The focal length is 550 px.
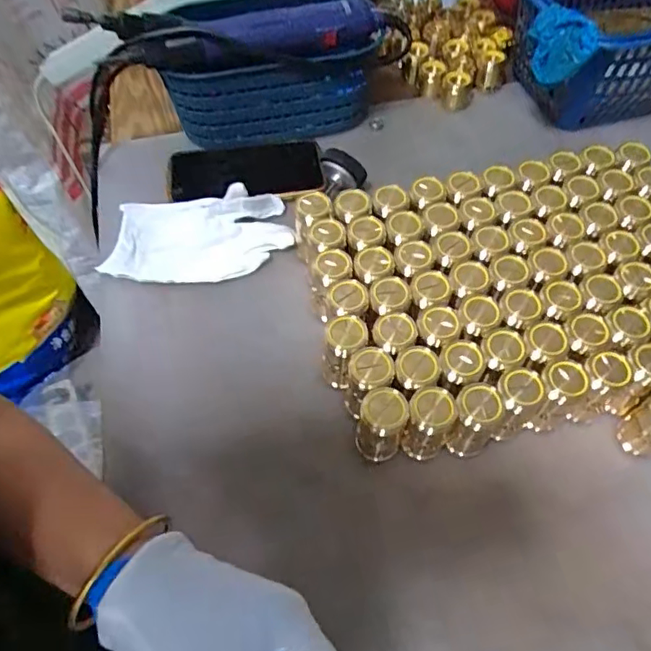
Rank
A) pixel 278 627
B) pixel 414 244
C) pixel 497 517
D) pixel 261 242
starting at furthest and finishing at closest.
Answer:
pixel 261 242, pixel 414 244, pixel 497 517, pixel 278 627

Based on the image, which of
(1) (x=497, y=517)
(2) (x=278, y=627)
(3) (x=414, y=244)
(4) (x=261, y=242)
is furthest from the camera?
(4) (x=261, y=242)

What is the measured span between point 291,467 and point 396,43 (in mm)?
478

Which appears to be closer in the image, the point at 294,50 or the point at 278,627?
the point at 278,627

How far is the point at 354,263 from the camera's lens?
43.0 centimetres

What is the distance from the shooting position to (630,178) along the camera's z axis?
47.5 cm

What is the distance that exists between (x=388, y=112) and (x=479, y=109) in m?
0.103

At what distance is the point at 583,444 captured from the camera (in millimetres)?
414

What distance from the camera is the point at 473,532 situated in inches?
14.82

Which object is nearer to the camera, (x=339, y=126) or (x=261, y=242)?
(x=261, y=242)

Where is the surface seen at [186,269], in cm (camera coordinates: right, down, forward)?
(-12.2, -5.0, 48.9)

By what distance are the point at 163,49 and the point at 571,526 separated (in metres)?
0.514

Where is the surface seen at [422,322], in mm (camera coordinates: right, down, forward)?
(71, -2, 405)

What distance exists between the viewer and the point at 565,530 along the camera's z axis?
14.94 inches

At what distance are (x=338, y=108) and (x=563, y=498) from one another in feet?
1.394

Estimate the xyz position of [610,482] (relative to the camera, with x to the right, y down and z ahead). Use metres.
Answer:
(0.206, 0.113, 0.398)

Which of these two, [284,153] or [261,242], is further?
[284,153]

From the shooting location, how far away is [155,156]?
0.560m

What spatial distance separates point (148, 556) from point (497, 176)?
0.396 meters

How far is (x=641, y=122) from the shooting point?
60.4 centimetres

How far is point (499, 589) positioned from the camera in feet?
1.176

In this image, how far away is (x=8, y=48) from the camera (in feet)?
2.287

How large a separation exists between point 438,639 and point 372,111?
501 millimetres
